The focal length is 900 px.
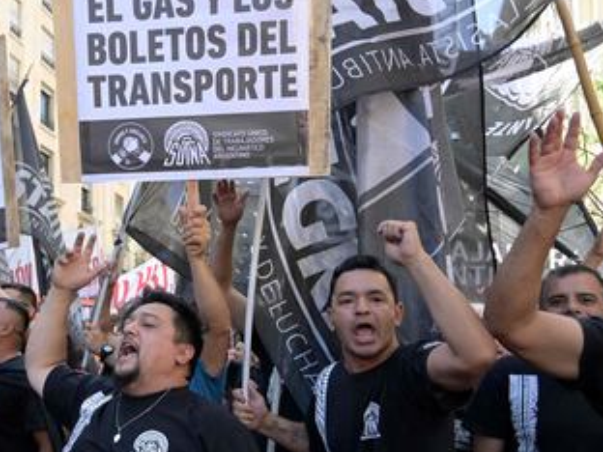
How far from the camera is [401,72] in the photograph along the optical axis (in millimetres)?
4094

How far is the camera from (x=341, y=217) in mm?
4632

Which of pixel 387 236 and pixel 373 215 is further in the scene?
pixel 373 215

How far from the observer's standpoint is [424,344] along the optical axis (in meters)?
2.96

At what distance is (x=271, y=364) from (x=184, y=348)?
1.63 m

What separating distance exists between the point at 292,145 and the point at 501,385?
1.16 meters

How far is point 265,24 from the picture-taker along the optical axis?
3518 millimetres

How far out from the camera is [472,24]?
3998mm

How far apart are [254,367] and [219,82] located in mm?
1933

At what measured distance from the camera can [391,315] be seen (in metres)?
3.09

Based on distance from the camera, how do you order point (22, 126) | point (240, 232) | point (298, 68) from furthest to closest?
point (22, 126)
point (240, 232)
point (298, 68)

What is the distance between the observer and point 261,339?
167 inches

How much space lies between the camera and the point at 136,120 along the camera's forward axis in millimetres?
3523

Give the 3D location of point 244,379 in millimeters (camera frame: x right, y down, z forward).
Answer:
(-208, 558, 3249)

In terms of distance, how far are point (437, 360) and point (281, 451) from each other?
1.51m

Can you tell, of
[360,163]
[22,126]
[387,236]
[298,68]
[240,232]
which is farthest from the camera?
[22,126]

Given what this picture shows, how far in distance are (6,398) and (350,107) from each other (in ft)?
7.41

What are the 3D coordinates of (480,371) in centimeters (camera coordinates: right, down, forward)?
(49, 41, 259)

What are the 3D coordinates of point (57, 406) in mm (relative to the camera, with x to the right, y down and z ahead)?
(-843, 624, 3005)

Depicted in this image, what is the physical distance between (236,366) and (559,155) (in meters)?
3.24

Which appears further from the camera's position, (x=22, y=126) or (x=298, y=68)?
(x=22, y=126)

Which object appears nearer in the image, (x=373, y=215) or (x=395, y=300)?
(x=395, y=300)

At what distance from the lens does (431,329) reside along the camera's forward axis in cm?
407
